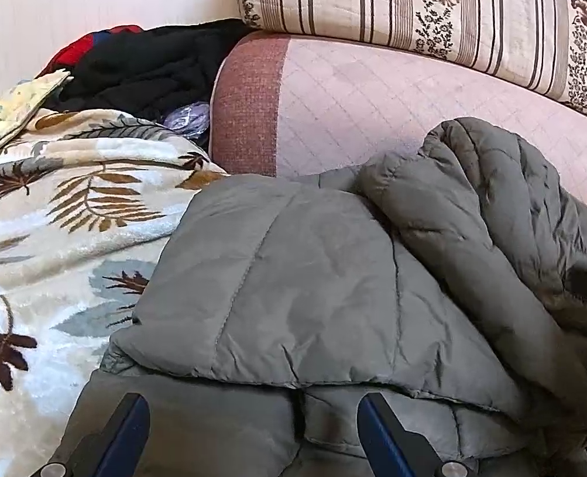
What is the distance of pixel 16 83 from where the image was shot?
719mm

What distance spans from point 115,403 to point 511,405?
18.7 centimetres

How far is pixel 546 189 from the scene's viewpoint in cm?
19.5

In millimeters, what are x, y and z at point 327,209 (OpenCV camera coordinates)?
(21, -18, 222)

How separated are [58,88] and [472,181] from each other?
2.189 feet

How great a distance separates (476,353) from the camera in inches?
5.66

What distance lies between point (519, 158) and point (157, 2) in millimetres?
742

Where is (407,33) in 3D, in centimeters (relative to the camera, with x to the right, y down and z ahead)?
(16.1, -28.9, 42.4)

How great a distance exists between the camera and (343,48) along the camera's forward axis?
1.454 ft

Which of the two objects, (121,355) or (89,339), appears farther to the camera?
(89,339)

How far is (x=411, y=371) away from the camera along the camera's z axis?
0.453ft

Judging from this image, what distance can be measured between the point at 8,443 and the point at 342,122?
0.45 meters

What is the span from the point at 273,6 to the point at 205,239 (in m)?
0.40

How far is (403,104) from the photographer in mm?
420

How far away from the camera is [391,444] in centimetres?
7.9

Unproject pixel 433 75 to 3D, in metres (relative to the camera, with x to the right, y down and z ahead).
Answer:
(0.190, -0.226, 0.428)

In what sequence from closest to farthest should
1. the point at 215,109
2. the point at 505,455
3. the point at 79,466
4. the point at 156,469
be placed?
the point at 79,466, the point at 156,469, the point at 505,455, the point at 215,109

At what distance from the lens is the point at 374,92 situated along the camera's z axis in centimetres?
42.3

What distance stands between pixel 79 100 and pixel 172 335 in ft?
1.84

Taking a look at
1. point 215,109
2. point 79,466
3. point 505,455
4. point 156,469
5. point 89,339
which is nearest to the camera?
point 79,466

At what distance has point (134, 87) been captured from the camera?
20.12 inches

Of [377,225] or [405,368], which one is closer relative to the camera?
[405,368]

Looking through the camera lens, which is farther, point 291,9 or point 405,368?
point 291,9
